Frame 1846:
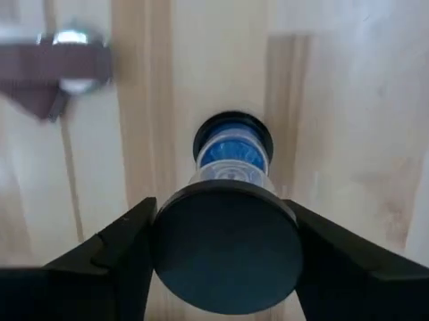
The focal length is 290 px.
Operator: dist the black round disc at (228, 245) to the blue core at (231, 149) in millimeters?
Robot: 65
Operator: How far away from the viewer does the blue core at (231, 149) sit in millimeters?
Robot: 140
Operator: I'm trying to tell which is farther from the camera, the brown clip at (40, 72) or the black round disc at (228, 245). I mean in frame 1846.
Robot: brown clip
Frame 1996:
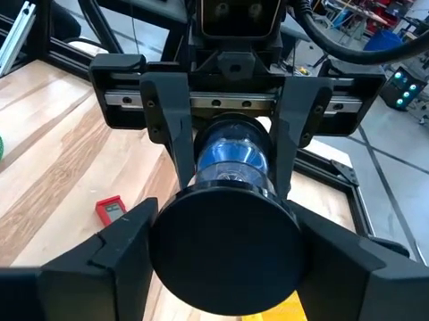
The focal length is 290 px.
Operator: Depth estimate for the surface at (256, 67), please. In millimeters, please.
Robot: 185
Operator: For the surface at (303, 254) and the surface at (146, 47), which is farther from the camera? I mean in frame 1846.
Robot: surface at (146, 47)
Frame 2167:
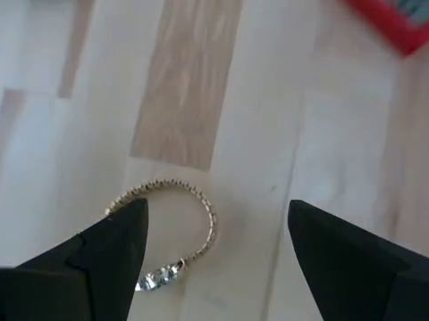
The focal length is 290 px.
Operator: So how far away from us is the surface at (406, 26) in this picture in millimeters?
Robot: 153
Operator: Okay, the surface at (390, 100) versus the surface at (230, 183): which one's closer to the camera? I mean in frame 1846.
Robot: surface at (230, 183)
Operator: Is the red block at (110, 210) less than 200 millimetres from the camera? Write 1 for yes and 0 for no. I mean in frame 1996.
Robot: 0
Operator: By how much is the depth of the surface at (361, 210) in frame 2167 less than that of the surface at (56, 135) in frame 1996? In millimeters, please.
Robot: 295
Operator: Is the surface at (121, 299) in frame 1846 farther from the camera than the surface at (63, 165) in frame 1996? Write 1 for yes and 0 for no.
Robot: 0
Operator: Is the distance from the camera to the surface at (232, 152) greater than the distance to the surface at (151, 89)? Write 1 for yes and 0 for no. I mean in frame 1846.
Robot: 0
